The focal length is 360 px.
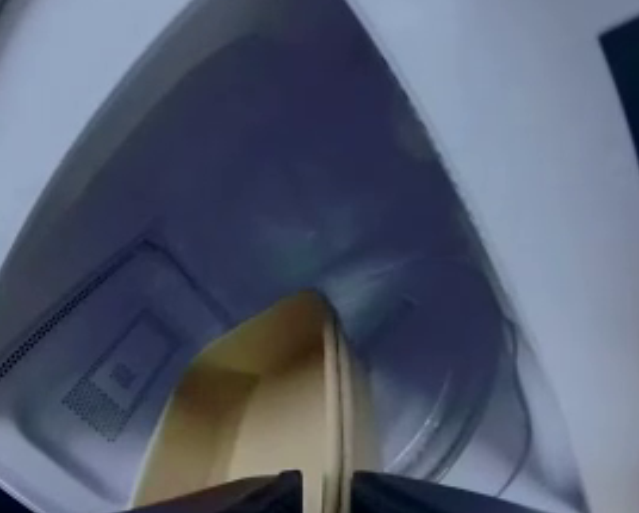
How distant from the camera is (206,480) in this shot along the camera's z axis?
16.9 centimetres

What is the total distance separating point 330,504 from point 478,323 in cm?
16.0

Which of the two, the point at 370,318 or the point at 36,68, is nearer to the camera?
the point at 36,68

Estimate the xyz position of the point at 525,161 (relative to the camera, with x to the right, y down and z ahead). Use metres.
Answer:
(0.031, -0.015, 0.050)

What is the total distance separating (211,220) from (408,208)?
0.20 meters

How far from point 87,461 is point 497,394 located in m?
0.29

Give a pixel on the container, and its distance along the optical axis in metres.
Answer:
(246,397), 0.204 metres

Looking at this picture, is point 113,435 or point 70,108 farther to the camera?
point 113,435

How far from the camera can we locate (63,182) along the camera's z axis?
64 millimetres

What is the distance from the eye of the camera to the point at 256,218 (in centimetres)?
37.4

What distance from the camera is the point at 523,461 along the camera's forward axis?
128 millimetres

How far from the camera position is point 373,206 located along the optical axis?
33.9cm

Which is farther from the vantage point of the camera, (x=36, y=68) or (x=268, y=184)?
(x=268, y=184)

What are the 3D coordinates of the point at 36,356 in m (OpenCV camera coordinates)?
(-0.216, 0.070, 0.226)

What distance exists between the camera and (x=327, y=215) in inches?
14.01

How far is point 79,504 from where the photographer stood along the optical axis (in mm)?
188

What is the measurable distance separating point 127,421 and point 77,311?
0.11 m

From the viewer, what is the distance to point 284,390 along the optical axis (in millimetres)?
188
